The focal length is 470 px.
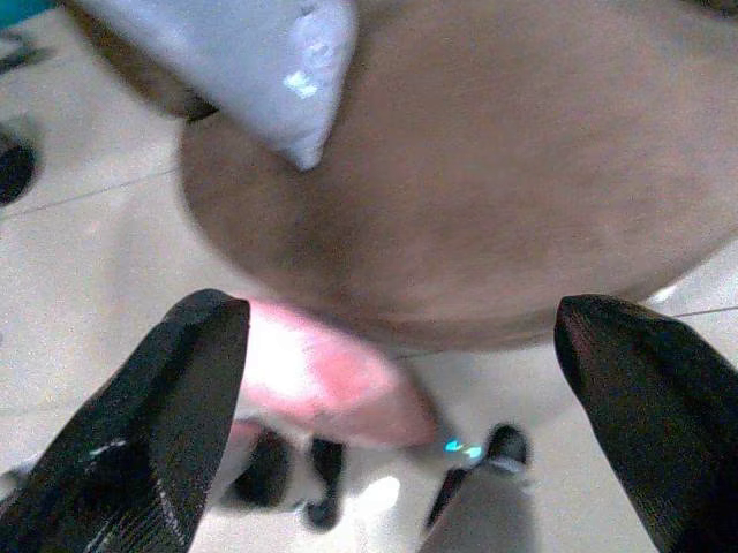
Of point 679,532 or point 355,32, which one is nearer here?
point 679,532

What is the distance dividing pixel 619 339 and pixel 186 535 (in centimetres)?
7.7

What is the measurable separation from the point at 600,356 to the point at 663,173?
397 mm

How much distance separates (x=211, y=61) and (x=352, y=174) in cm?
16.3

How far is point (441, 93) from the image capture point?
0.48 metres

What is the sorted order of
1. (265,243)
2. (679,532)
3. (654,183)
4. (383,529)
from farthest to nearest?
(383,529) → (265,243) → (654,183) → (679,532)

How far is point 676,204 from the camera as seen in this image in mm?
403

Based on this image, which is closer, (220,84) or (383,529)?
(220,84)

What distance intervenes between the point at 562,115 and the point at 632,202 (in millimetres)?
103

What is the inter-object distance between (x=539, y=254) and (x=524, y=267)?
1.8cm

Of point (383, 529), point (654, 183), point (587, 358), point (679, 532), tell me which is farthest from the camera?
point (383, 529)

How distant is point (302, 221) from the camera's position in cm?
47.5

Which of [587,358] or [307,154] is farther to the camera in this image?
[307,154]

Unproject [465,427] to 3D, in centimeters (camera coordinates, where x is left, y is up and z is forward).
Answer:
(-15.2, -24.5, 73.4)

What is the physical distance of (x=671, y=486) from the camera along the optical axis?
0.07m

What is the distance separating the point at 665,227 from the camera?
403mm

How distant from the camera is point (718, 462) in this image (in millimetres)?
64

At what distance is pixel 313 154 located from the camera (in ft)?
1.62

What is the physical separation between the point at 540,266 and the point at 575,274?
0.03 m

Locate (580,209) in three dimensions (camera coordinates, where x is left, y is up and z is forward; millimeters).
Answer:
(-186, 54, 410)

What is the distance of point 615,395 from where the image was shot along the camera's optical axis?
0.271ft

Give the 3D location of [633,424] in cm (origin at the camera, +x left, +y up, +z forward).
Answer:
(-4.4, -2.6, 7.8)

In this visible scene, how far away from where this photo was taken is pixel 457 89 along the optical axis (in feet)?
1.56
